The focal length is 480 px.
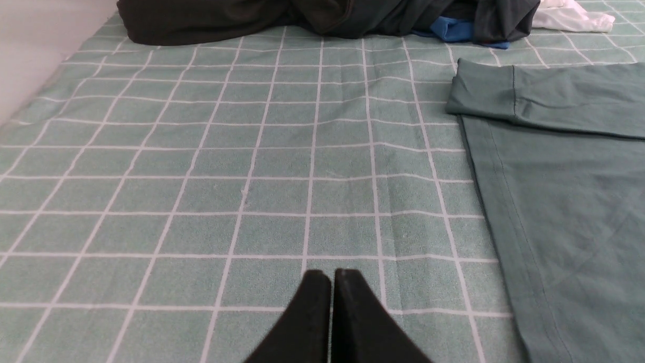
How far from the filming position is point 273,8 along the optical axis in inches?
22.64

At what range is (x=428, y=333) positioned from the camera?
0.852 feet

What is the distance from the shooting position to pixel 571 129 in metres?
0.400

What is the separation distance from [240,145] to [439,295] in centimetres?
20.5

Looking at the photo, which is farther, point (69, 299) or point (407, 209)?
point (407, 209)

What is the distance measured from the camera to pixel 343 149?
1.285 ft

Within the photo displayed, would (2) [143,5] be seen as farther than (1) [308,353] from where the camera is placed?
Yes

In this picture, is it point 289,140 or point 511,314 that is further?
point 289,140

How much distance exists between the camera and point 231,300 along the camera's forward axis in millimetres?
278

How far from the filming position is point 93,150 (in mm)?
396

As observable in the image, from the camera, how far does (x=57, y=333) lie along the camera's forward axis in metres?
0.264

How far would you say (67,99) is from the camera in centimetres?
46.4

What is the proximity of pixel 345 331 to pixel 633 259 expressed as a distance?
279 millimetres

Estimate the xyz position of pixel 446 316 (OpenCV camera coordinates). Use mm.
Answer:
(69, 76, 268)

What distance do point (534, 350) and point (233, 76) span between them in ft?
1.230

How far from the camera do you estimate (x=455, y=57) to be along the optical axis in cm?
52.3

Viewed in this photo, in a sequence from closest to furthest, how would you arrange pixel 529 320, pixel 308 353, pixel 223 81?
pixel 308 353, pixel 529 320, pixel 223 81

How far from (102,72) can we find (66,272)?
28.2 centimetres

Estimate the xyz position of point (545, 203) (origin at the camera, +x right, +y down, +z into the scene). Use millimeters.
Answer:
(157, 15, 336)

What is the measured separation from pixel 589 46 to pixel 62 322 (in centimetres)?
57.7

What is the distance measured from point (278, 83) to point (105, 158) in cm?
18.3

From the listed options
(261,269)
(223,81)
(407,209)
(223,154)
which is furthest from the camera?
(223,81)

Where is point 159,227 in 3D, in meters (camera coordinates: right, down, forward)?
(-0.110, 0.032, 0.324)
